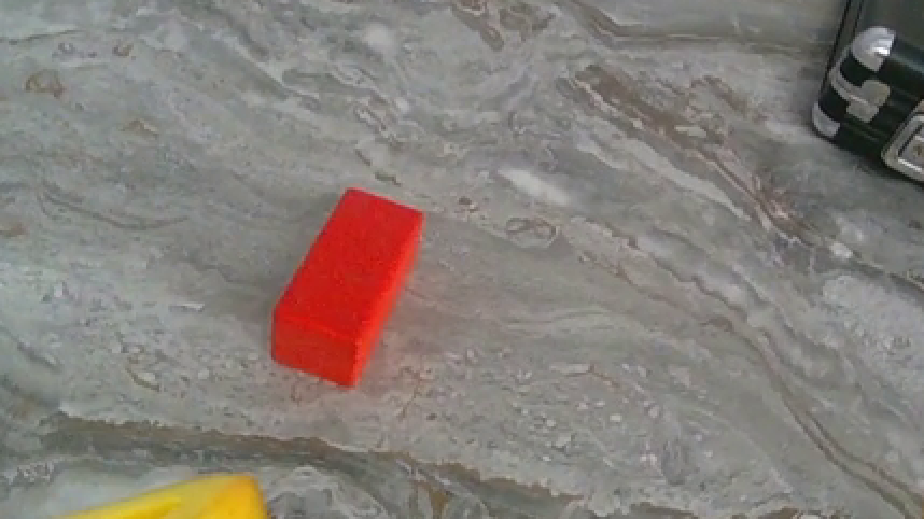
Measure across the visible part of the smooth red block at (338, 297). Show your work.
Real size ~ 6.5 cm
Endpoints: (305, 370), (385, 198)
Size in pixels = sqrt((385 - 305)**2 + (370 - 198)**2) = 190 px
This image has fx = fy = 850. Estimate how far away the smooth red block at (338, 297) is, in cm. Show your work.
Depth = focal length * real size / size in pixels = 850 * 6.5 / 190 = 29.1 cm
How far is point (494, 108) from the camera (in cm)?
39.5
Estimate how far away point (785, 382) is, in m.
0.336
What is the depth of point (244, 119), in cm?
34.9
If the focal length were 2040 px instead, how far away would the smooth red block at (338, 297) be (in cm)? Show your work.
Depth = focal length * real size / size in pixels = 2040 * 6.5 / 190 = 69.8 cm
